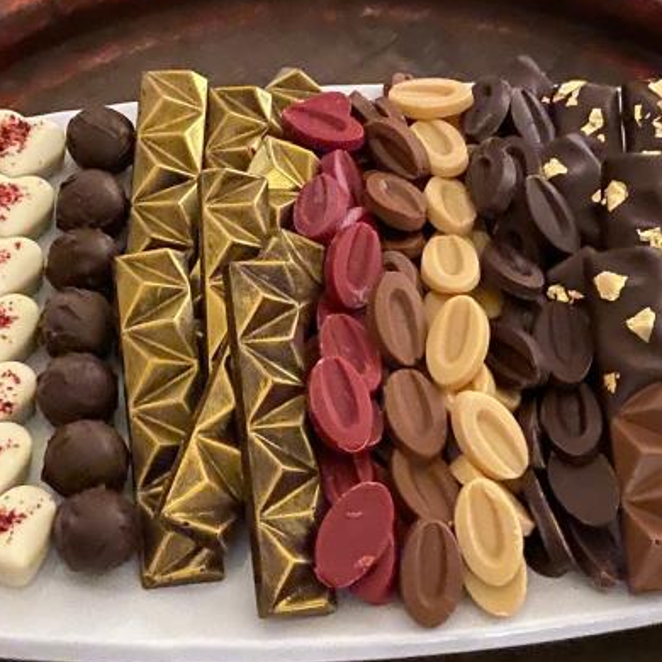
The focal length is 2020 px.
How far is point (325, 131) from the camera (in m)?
0.673
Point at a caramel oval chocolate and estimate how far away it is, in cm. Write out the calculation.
Pixel: (489, 532)
Edge pixels: (476, 481), (501, 584)
Apparent size = √((501 - 476)² + (584 - 481)²) = 106 px
Physical size ≈ 3.1 cm
Depth = focal length × physical size / apparent size = 2020 × 3.1 / 106 = 59.1 cm
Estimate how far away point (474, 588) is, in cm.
58.7
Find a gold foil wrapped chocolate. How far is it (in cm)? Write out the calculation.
Pixel: (277, 420)
Edge pixels: (270, 243), (287, 613)
Apparent size = √((287 - 270)² + (613 - 243)²) = 370 px
Physical size ≈ 11.1 cm
Depth = focal length × physical size / apparent size = 2020 × 11.1 / 370 = 60.6 cm
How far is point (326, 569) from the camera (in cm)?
57.7
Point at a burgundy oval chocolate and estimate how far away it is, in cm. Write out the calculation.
Pixel: (353, 535)
Edge pixels: (328, 586), (381, 484)
Apparent size = √((381 - 328)² + (586 - 484)²) = 115 px
Physical size ≈ 3.3 cm
Depth = focal length × physical size / apparent size = 2020 × 3.3 / 115 = 58.0 cm
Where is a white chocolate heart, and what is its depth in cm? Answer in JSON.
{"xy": [5, 533], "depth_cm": 58.0}
